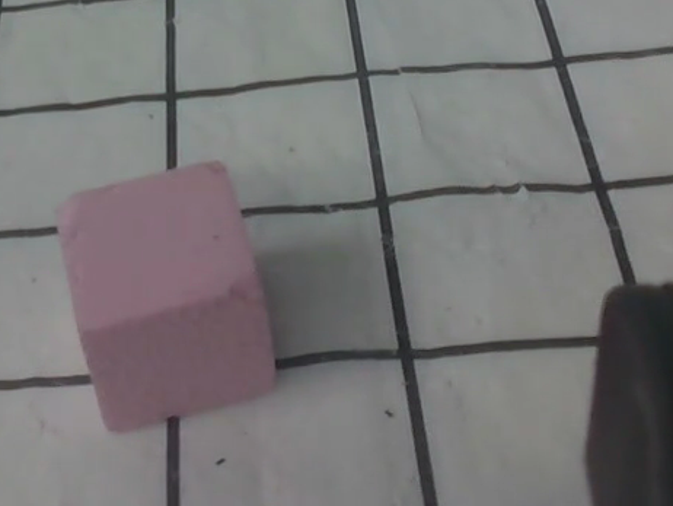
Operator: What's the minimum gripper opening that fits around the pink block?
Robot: 35 millimetres
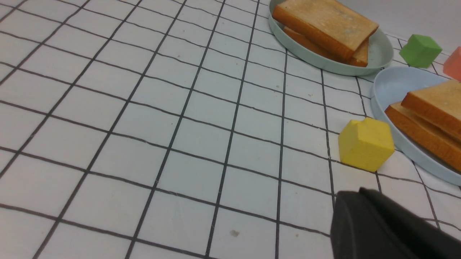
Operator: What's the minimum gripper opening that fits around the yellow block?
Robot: 51 millimetres
